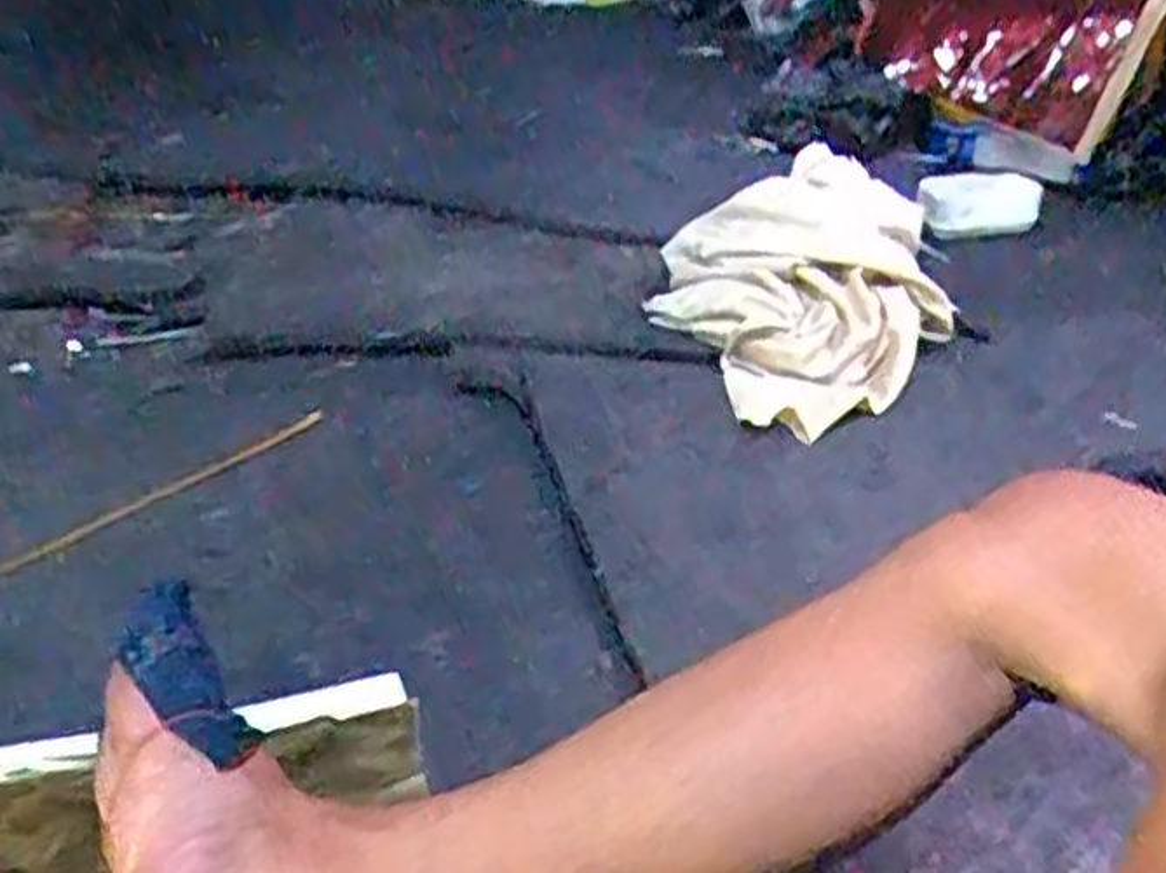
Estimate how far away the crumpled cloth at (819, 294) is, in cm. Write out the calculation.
Edge pixels: (724, 388), (923, 209)
Physical span: about 22.9 cm
Span in the image = sqrt((923 - 724)^2 + (388 - 209)^2) = 268 px
Focal length: about 1200 px
Depth = focal length * physical span / span in the image = 1200 * 22.9 / 268 = 102.5 cm
